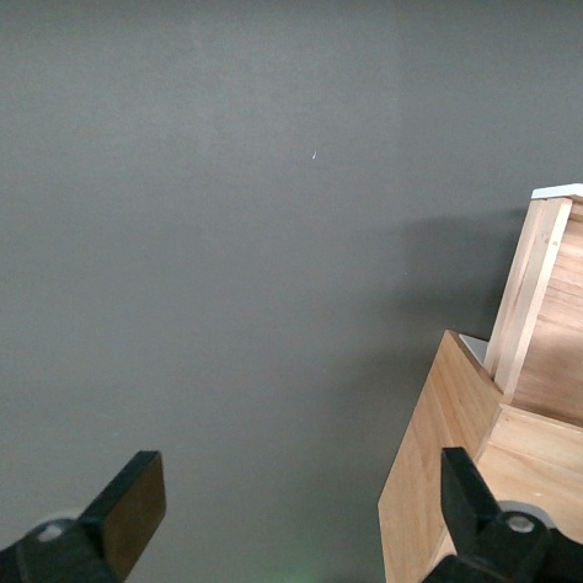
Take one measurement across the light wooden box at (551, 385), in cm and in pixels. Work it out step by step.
True size ≈ 26.9 cm
Edge pixels: (551, 188), (551, 515)
Size in the image = 515 - 188 = 327 px
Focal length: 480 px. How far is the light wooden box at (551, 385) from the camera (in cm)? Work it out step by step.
Distance from the camera = focal length · true size / size in the image = 480 · 26.9 / 327 = 39.5 cm
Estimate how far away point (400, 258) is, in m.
0.554
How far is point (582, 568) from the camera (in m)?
0.098
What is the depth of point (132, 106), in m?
0.519
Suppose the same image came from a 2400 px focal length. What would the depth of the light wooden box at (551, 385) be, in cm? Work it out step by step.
Distance from the camera = focal length · true size / size in the image = 2400 · 26.9 / 327 = 197.4 cm
